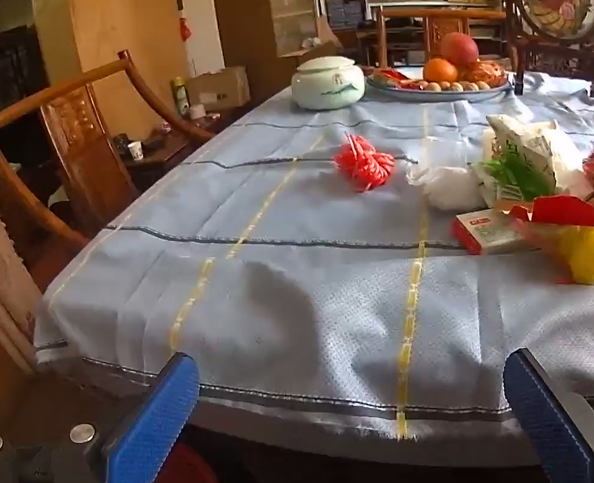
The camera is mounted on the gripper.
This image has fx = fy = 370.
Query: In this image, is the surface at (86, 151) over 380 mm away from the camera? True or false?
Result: True.
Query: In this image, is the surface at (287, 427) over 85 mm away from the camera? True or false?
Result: True.
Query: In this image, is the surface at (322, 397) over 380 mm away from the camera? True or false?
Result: False.
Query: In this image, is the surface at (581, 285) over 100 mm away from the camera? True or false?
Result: True.
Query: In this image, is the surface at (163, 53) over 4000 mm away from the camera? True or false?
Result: False.
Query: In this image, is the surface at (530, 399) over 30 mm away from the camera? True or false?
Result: True.
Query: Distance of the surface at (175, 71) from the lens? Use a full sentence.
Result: The photo places the surface at (175, 71) at a depth of 2420 mm.
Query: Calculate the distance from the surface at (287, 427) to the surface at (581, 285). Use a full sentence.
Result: The actual distance between the surface at (287, 427) and the surface at (581, 285) is close to 220 mm.
